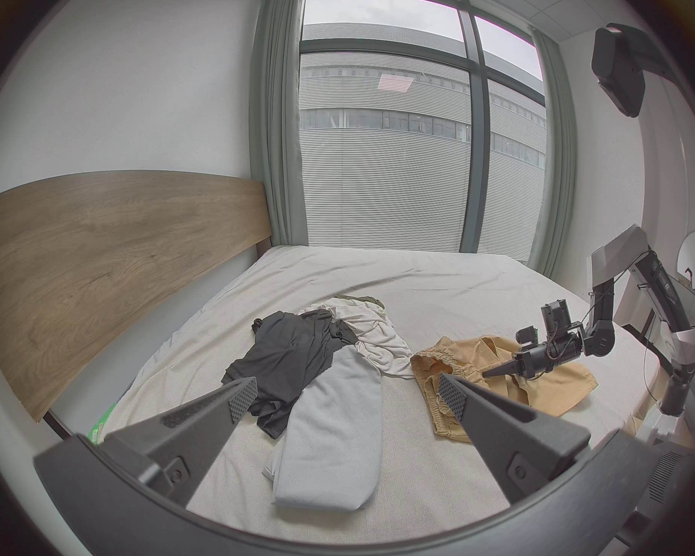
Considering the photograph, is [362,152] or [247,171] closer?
[247,171]

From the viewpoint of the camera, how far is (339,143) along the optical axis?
1286 mm

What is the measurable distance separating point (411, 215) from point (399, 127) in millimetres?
700

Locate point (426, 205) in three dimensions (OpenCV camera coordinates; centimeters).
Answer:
(63.2, -58.1, 146.2)

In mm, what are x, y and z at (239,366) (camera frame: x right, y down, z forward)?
(-224, 185, 352)

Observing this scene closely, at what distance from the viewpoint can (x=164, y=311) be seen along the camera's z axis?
0.482m

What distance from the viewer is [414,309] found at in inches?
25.73

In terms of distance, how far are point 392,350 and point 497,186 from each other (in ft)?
5.577

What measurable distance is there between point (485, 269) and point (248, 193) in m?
1.501

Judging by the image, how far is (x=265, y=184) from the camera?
1.226 m

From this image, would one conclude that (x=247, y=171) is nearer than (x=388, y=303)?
No

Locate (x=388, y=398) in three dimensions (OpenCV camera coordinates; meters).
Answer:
(0.084, 0.241, 0.350)

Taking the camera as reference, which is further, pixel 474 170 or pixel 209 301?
pixel 474 170

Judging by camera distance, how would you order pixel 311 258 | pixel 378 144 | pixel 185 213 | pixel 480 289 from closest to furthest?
pixel 185 213 → pixel 480 289 → pixel 311 258 → pixel 378 144

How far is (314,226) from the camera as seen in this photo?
1.489 m

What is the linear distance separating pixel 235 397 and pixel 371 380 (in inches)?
14.50

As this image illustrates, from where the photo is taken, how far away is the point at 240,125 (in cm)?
95.1

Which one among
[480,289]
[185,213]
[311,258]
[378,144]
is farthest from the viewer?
[378,144]

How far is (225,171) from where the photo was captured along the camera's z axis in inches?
34.68

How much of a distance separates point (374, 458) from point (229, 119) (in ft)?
4.941

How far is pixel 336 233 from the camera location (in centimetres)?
151.6

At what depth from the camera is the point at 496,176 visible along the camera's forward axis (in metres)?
1.269

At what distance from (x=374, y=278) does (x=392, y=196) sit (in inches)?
33.71
